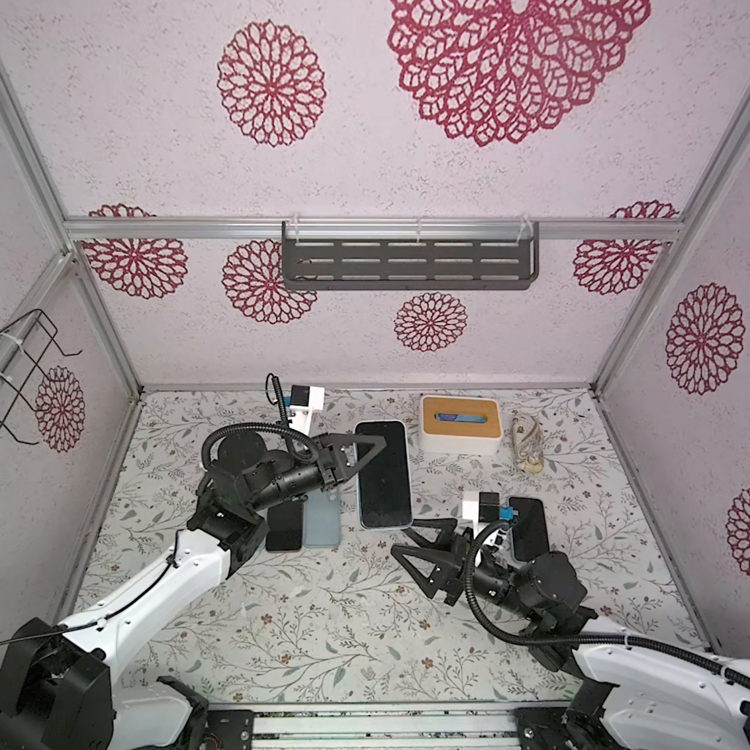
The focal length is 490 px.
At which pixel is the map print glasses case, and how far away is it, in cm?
(526, 435), 110.4 cm
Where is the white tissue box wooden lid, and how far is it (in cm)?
(452, 425), 112.4 cm
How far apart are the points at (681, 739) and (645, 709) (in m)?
0.05
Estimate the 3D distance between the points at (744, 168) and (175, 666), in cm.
127.9
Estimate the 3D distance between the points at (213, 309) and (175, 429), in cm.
29.0
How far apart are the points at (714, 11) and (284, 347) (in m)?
0.93
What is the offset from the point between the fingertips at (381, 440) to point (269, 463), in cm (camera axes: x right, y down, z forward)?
-14.0, 2.5, -9.7
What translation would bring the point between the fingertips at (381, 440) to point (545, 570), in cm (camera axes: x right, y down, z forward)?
18.7, 15.2, -9.9
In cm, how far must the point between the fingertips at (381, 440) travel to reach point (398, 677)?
41.9
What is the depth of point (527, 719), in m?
0.77
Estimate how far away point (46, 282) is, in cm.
89.7
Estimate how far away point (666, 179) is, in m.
0.90
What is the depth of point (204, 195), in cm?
90.6
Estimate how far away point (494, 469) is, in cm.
108.7
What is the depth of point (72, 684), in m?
0.40
